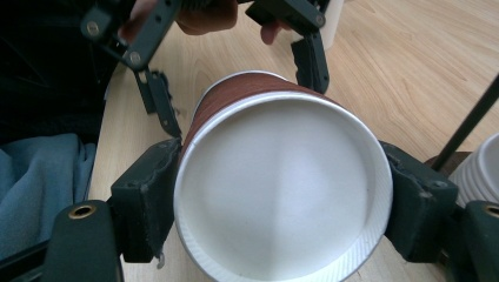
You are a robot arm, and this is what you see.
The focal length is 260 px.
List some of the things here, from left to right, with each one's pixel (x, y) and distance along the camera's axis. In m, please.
1. blue cloth: [40, 178]; 0.213 m
2. white cup stack: [477, 178]; 0.156 m

